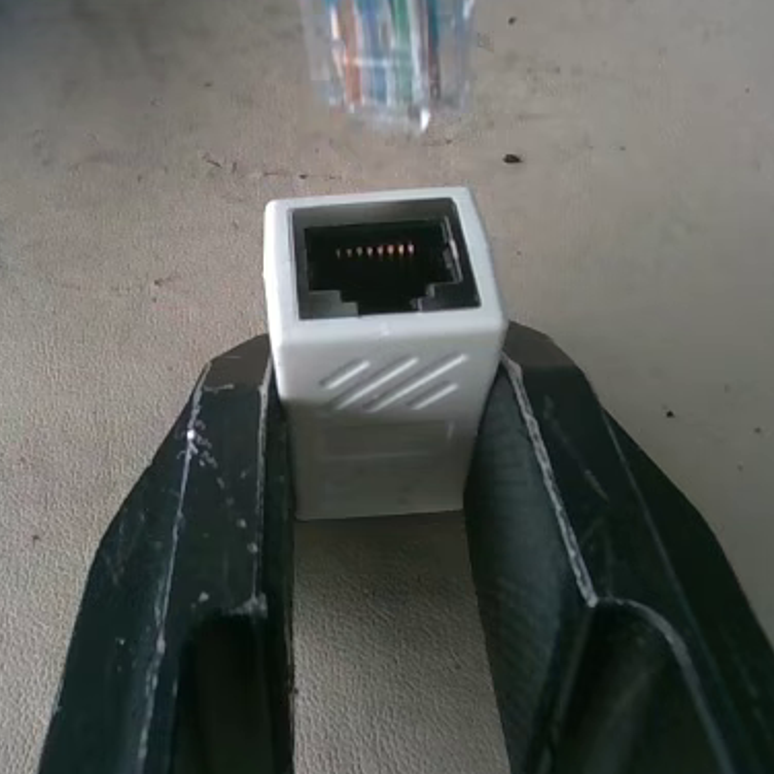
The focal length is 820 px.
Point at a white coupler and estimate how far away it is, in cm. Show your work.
Position in the image: (379, 363)
Edge pixels: (272, 361), (504, 345)
Size in pixels = sqrt((504 - 272)^2 + (361 - 345)^2) = 233 px
Real size: about 2.0 cm
Distance = focal length * real size / size in pixels = 820 * 2.0 / 233 = 7.0 cm
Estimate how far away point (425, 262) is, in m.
0.07
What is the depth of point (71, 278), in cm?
11.1
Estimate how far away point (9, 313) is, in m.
0.11
